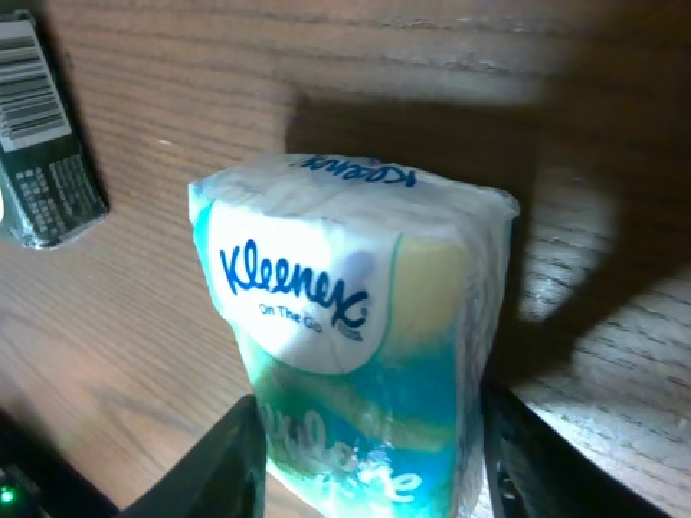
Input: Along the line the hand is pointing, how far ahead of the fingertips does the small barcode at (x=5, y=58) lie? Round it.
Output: 6 centimetres
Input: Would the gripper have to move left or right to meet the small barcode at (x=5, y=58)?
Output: left
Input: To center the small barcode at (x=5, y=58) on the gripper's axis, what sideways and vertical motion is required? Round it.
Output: 9 centimetres left, then 7 centimetres up
